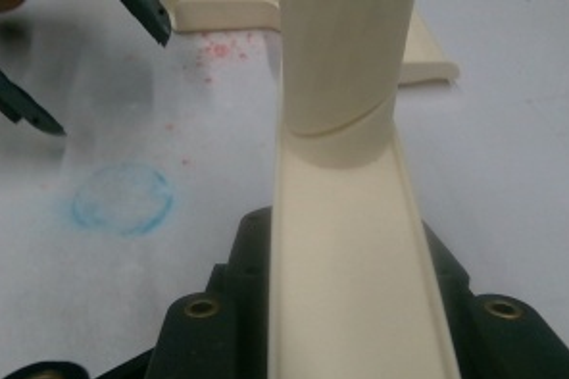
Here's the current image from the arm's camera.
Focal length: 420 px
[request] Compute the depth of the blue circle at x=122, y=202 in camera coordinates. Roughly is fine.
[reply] 20 cm
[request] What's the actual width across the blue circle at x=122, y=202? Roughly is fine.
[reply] 5 cm
